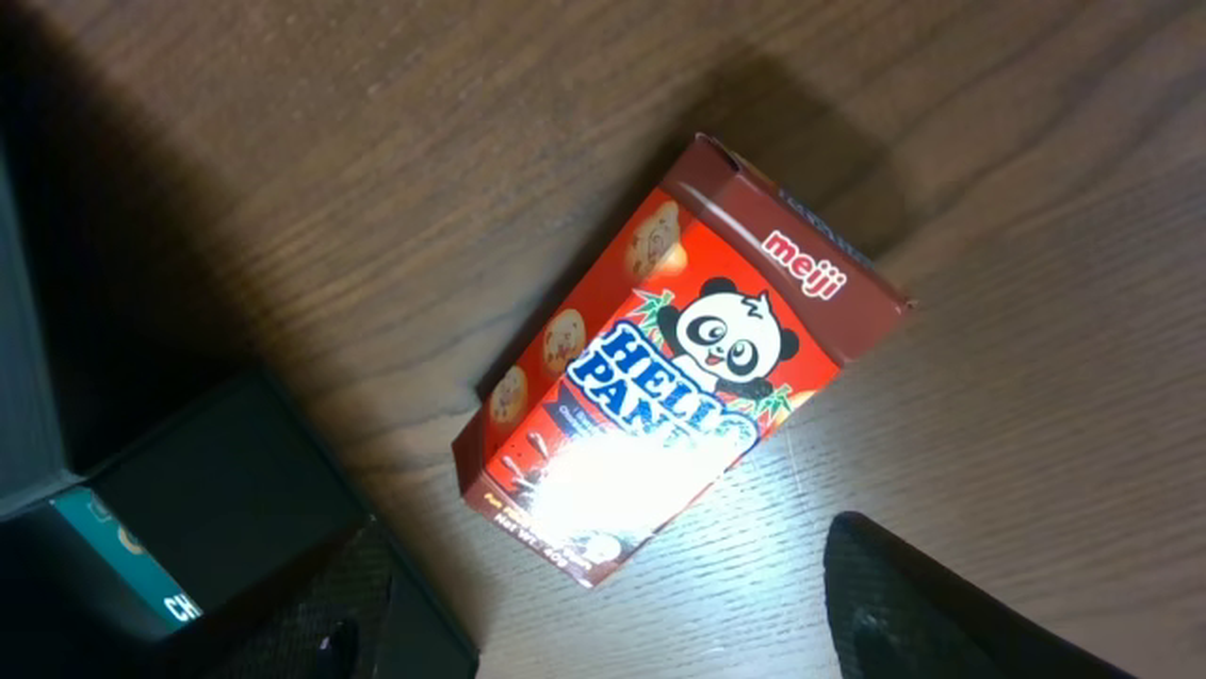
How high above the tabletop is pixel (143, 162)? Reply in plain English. Measured up from the tabletop, pixel (143, 162) is at 0.0 cm.
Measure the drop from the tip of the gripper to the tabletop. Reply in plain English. The tool tip's height over the tabletop is 12.8 cm.
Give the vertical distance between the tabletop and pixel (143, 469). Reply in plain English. Pixel (143, 469) is 6.6 cm above the tabletop.
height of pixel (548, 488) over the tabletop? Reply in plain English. Relative to the tabletop, the height of pixel (548, 488) is 4.1 cm.
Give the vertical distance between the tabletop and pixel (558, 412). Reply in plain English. Relative to the tabletop, the height of pixel (558, 412) is 4.0 cm.
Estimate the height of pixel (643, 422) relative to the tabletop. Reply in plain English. Relative to the tabletop, the height of pixel (643, 422) is 4.0 cm.
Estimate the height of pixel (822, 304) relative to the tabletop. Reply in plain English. Relative to the tabletop, the height of pixel (822, 304) is 4.0 cm.
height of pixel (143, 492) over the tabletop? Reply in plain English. Measured up from the tabletop, pixel (143, 492) is at 7.0 cm.
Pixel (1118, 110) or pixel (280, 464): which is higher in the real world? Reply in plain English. The one that's higher is pixel (280, 464).
